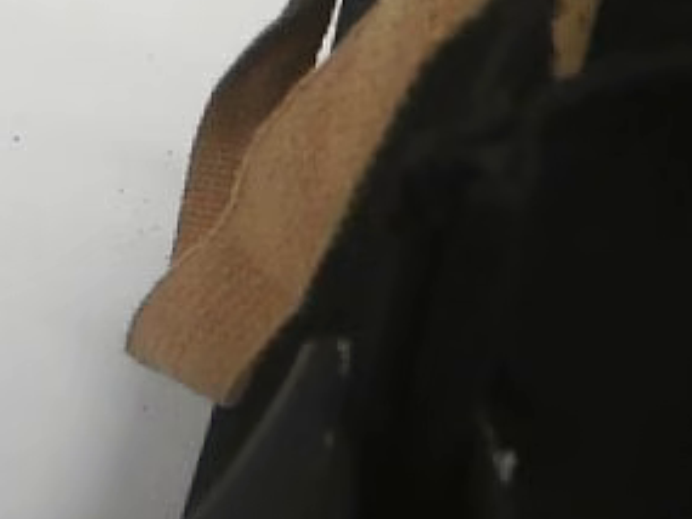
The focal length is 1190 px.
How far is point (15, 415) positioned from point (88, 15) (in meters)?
0.191

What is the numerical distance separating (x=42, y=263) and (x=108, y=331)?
32mm

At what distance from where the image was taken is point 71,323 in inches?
13.03

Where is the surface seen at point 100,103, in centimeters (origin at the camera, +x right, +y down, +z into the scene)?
(-8.4, -5.3, 40.5)

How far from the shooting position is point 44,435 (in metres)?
0.304

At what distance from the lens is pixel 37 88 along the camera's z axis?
0.406m

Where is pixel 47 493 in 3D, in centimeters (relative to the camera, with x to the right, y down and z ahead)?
(-7.0, 5.4, 29.2)

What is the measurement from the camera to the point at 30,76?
1.345 ft

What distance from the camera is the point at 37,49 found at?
423 millimetres

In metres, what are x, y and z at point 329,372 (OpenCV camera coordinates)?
(-0.002, 0.010, 0.110)

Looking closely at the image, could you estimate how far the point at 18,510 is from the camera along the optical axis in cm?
28.7

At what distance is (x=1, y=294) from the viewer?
0.334 m

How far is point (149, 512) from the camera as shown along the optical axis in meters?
0.293

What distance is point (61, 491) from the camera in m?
0.293
